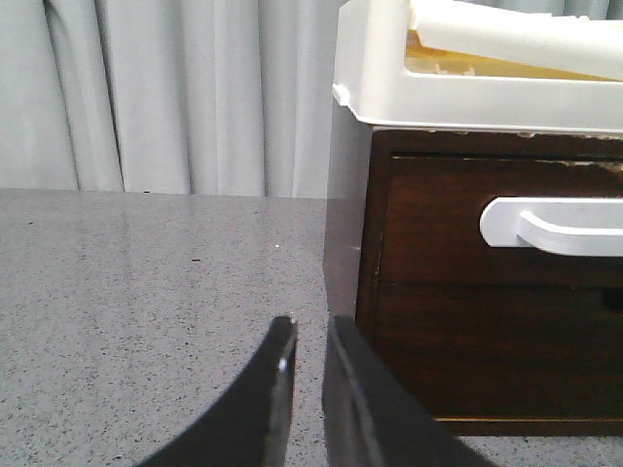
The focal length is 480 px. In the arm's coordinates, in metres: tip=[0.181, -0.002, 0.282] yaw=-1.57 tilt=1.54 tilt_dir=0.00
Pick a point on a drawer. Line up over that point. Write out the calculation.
Drawer: at (497, 214)
Going straight down, the gripper lands: below the image
Error right in the image ≈ 0.108 m
Error up in the image ≈ 0.156 m
Image right, in the arm's axes = (cos(yaw), sin(yaw)) = (cos(-1.57), sin(-1.57)) = (0.001, -1.000)
Image up, in the arm's axes = (-sin(yaw), cos(yaw)) = (1.000, 0.001)
Move = error right × image right + error up × image up = 0.108 × (0.001, -1.000) + 0.156 × (1.000, 0.001) = (0.156, -0.108) m
New position = tip + move = (0.181, -0.002) + (0.156, -0.108) = (0.337, -0.110) m
Length of the move = √(0.156² + (-0.108)²) = 0.190 m
Lined up before the move (within 0.02 m)? 0.190 ≥ 0.02, so no
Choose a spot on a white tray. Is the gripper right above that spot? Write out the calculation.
White tray: at (389, 91)
Going straight down, the gripper lands: below the image
Error right in the image ≈ 0.043 m
Error up in the image ≈ 0.169 m
Image right, in the arm's axes = (cos(yaw), sin(yaw)) = (cos(-1.57), sin(-1.57)) = (0.001, -1.000)
Image up, in the arm's axes = (-sin(yaw), cos(yaw)) = (1.000, 0.001)
Move = error right × image right + error up × image up = 0.043 × (0.001, -1.000) + 0.169 × (1.000, 0.001) = (0.169, -0.043) m
New position = tip + move = (0.181, -0.002) + (0.169, -0.043) = (0.350, -0.045) m
Length of the move = √(0.169² + (-0.043)²) = 0.174 m
Lined up (within 0.02 m)? 0.174 ≥ 0.02, so no
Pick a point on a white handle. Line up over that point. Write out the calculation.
White handle: at (550, 223)
Going straight down, the gripper lands: below the image
Error right in the image ≈ 0.137 m
Error up in the image ≈ 0.152 m
Image right, in the arm's axes = (cos(yaw), sin(yaw)) = (cos(-1.57), sin(-1.57)) = (0.001, -1.000)
Image up, in the arm's axes = (-sin(yaw), cos(yaw)) = (1.000, 0.001)
Move = error right × image right + error up × image up = 0.137 × (0.001, -1.000) + 0.152 × (1.000, 0.001) = (0.152, -0.137) m
New position = tip + move = (0.181, -0.002) + (0.152, -0.137) = (0.333, -0.139) m
Length of the move = √(0.152² + (-0.137)²) = 0.205 m
Lined up before the move (within 0.02 m)? 0.205 ≥ 0.02, so no
